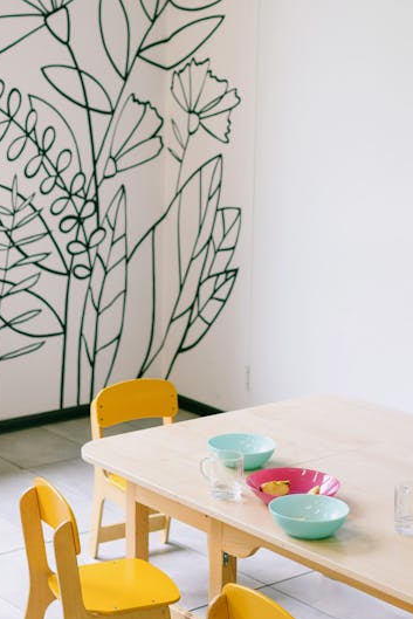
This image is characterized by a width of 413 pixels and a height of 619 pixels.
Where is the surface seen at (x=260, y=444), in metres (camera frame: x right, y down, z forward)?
(0.13, 0.33, 3.21)

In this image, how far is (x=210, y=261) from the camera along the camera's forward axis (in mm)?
5655

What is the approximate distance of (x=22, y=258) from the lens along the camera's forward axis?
17.6ft

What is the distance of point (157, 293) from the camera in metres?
5.89

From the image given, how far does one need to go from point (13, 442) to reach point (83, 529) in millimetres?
1015

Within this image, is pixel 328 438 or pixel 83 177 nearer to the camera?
pixel 328 438

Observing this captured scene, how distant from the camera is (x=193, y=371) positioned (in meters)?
5.82

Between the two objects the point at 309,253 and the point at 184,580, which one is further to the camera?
the point at 309,253

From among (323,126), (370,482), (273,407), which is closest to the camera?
(370,482)

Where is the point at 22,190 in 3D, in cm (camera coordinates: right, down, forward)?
(-77, -50, 531)

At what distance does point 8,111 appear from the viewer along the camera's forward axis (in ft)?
17.1

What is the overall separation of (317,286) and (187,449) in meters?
1.95

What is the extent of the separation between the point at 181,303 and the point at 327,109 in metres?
1.28

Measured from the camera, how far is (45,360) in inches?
218

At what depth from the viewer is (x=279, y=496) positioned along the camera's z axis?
290cm

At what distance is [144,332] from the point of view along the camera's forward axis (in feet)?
19.3

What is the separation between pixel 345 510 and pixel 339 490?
24 cm

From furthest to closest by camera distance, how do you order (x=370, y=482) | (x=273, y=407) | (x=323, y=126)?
(x=323, y=126) > (x=273, y=407) > (x=370, y=482)

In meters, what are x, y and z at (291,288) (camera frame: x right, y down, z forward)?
(0.35, -0.09, 5.24)

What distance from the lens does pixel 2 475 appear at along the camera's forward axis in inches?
194

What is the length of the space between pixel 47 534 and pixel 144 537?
1.09m

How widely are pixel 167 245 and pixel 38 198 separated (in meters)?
0.74

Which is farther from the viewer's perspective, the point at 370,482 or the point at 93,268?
the point at 93,268
